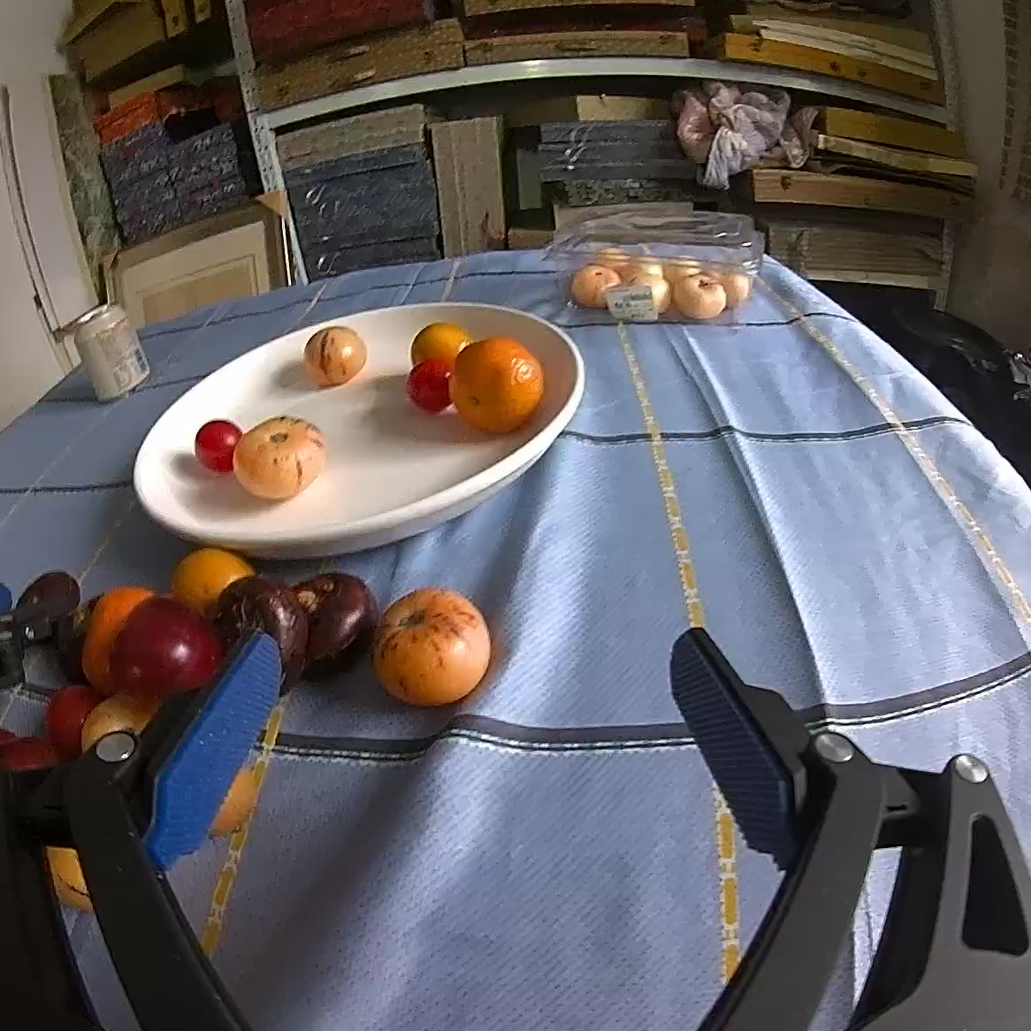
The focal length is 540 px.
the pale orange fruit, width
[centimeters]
I'd estimate 3.7 cm.
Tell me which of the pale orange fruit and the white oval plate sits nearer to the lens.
Should be the pale orange fruit.
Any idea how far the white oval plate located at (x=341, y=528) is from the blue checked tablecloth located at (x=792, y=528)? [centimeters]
That's roughly 18.9 cm.
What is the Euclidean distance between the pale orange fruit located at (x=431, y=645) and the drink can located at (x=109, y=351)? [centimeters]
The distance is about 47.6 cm.
